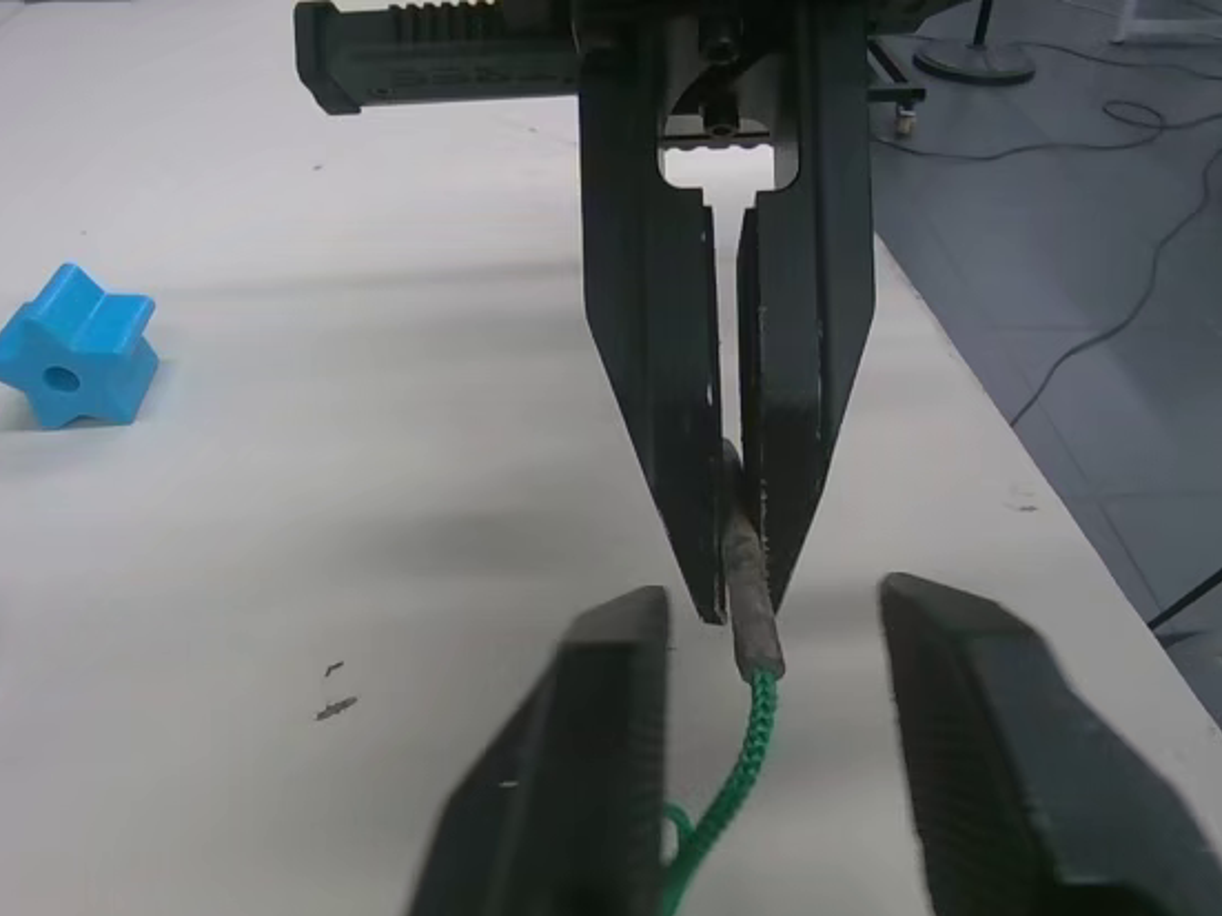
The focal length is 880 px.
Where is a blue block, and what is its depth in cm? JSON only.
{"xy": [74, 353], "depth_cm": 21.1}
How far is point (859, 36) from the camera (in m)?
0.103
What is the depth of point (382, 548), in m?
0.195
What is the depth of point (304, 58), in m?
0.125
